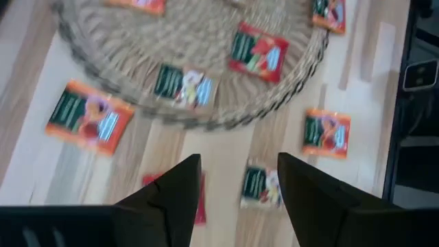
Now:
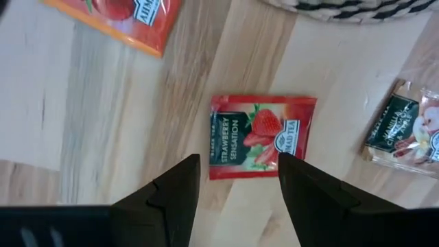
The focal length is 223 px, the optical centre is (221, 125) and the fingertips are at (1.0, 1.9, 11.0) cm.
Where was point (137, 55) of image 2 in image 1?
[98, 158]
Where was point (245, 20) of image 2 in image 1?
[158, 137]
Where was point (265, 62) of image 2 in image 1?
[172, 156]
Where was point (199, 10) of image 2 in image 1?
[133, 135]
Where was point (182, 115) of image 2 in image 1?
[124, 191]
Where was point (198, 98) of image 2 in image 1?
[134, 179]
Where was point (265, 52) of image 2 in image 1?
[171, 151]
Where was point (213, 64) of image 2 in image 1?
[143, 159]
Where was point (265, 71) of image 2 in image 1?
[172, 160]
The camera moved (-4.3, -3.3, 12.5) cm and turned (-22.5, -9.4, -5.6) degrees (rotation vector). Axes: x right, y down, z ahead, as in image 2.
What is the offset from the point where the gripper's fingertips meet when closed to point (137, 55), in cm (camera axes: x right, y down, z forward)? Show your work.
Match in image 1: (98, 158)
Lens distortion: small
Without the rotation = (98, 158) rotated by (22.5, 9.4, 5.6) degrees = (141, 60)
Disparity in y = 60 - 55 = 5 px, too small to triangulate
Depth by eye: about 14.0 cm
Right of the camera = (x - centre x) * depth / focal length = (137 - 221) * 14.0 / 223 = -5.3 cm
Down from the camera = (y - centre y) * depth / focal length = (55 - 125) * 14.0 / 223 = -4.4 cm
Offset = (right, down, depth) - fingertips = (-5.3, -4.4, 14.0) - (1.0, 1.9, 11.0) = (-6.3, -6.3, 3.0) cm
Between the fingers? no
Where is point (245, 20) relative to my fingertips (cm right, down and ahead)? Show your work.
Match in image 1: (158, 137)
Lens distortion: small
Without the rotation = (158, 137) rotated by (22.5, 9.4, 5.6) degrees = (197, 43)
Disparity in x = 197 - 245 = -48 px
Pixels from centre = 197 - 221 = -24 px
Depth = (focal length * move right - pixels from centre * move ahead) / disparity = (223 * (-4.3) - (-24) * 12.5) / (-48) = (-958.9 - (-300)) / (-48) = -658.9 / (-48) = 13.7 cm
Right of the camera = (x - centre x) * depth / focal length = (245 - 221) * 13.7 / 223 = 1.5 cm
Down from the camera = (y - centre y) * depth / focal length = (20 - 125) * 13.7 / 223 = -6.5 cm
Offset = (right, down, depth) - fingertips = (1.5, -6.5, 13.7) - (1.0, 1.9, 11.0) = (0.5, -8.4, 2.7) cm
Between the fingers? no
